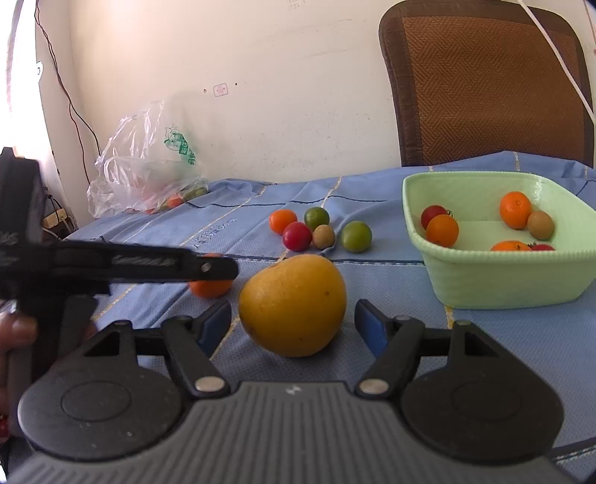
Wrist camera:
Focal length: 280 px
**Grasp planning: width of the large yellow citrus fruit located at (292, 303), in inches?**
The large yellow citrus fruit located at (292, 303): about 2.1 inches.

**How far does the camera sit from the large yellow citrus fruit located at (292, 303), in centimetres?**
12.2 centimetres from the camera.

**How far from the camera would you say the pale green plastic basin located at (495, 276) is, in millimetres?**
124 millimetres or so.

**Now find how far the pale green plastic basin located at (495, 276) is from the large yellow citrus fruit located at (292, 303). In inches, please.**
I get 4.5 inches.

